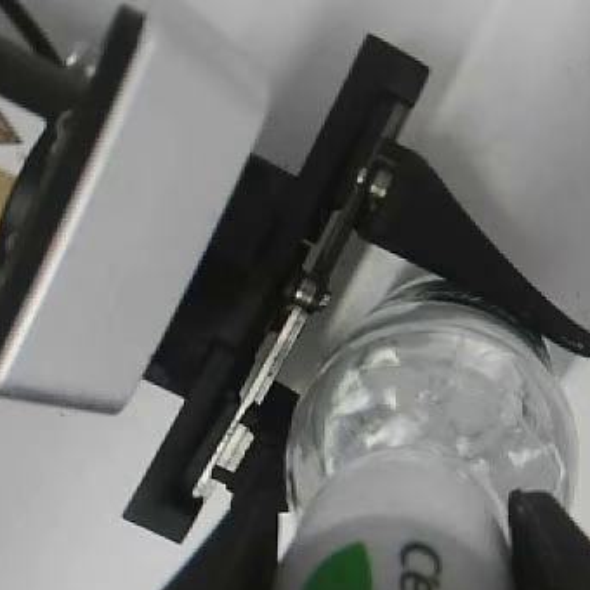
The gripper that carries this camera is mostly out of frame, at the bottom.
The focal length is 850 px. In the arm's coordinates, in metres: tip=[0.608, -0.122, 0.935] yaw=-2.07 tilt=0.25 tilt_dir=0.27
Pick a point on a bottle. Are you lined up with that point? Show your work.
Bottle: pixel (438, 412)
Going straight down, the gripper lands at: (397, 562)
Gap right in the picture ≈ 0.002 m
Gap up in the picture ≈ 0.010 m
Picture right, in the arm's axes = (cos(yaw), sin(yaw)) = (cos(-2.07), sin(-2.07)) = (-0.479, -0.878)
Picture up, in the arm's axes = (-sin(yaw), cos(yaw)) = (0.878, -0.479)
Move = gap right × picture right + gap up × picture up = 0.002 × (-0.479, -0.878) + 0.010 × (0.878, -0.479) = (0.008, -0.007) m
Goal = tip + move = (0.608, -0.122) + (0.008, -0.007) = (0.616, -0.129) m
Distance to move = √(0.008² + (-0.007)²) = 0.011 m
Lined up (within 0.02 m)? 0.011 < 0.02, so yes
